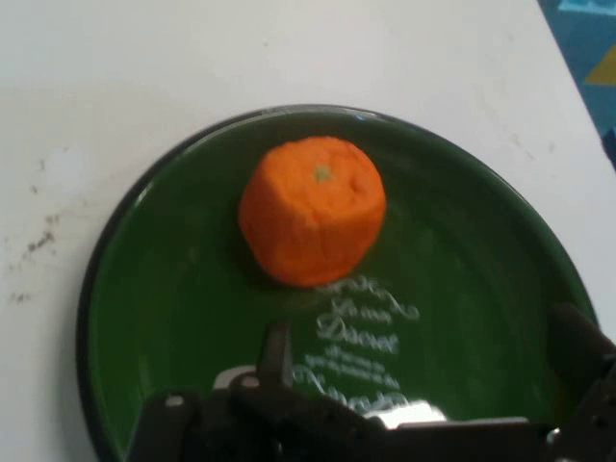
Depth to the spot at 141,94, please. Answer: 12.2 in
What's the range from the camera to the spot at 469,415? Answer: 10.3 in
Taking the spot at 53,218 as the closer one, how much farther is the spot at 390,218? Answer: 1.6 in
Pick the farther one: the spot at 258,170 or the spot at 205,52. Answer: the spot at 205,52
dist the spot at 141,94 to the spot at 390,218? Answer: 5.8 in
